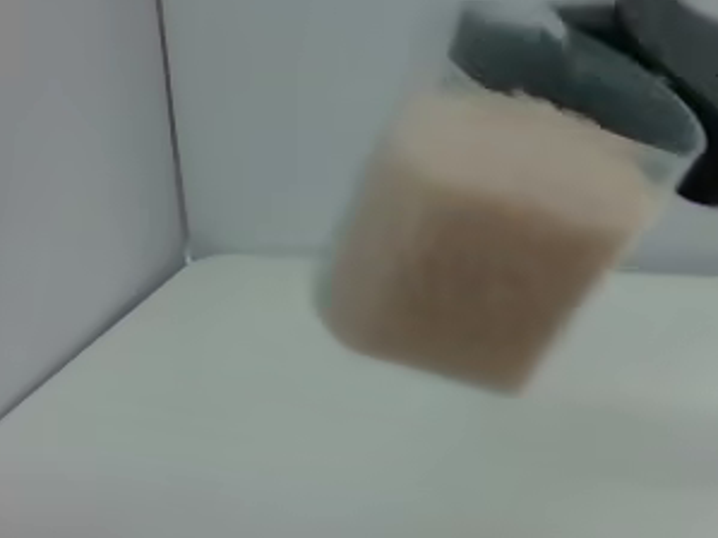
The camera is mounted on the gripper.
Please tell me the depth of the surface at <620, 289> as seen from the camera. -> 79.9 cm.
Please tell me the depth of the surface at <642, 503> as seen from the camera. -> 58.8 cm.
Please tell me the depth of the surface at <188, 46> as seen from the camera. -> 86.6 cm.
